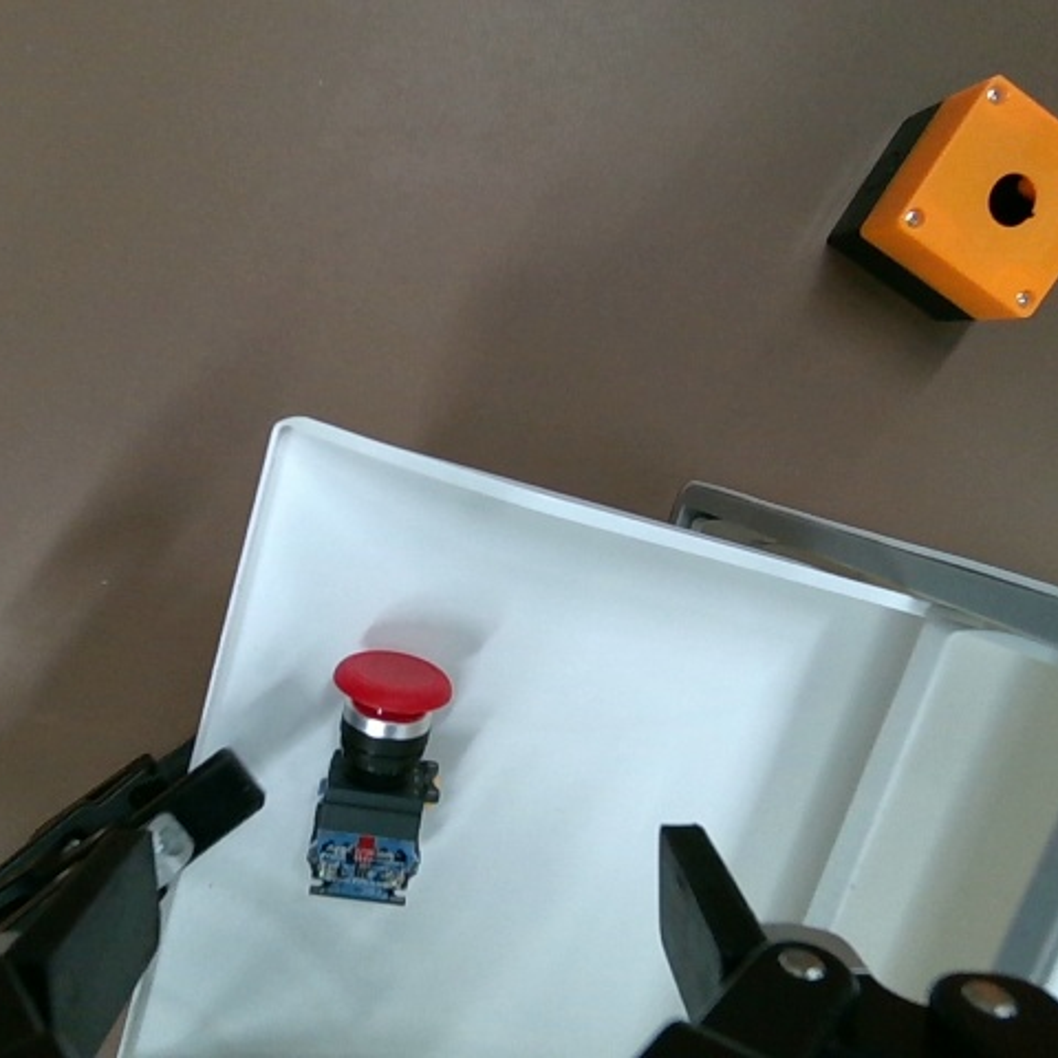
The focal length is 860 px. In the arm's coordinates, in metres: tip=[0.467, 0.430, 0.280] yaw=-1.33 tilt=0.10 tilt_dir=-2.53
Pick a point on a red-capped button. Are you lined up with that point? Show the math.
Red-capped button: pixel (393, 684)
Spot straight below the gripper: (413, 632)
Error right in the image ~ -0.007 m
Error up in the image ~ -0.010 m
Image right, in the arm's axes = (cos(yaw), sin(yaw)) = (cos(-1.33), sin(-1.33)) = (0.238, -0.971)
Image up, in the arm's axes = (-sin(yaw), cos(yaw)) = (0.971, 0.238)
Move = error right * image right + error up * image up = -0.007 * (0.238, -0.971) + (-0.010) * (0.971, 0.238) = (-0.011, 0.004) m
New position = tip + move = (0.467, 0.430) + (-0.011, 0.004) = (0.456, 0.434) m
Distance to move = sqrt((-0.011)**2 + 0.004**2) = 0.012 m
Lined up (within 0.02 m)? 0.012 < 0.02, so yes
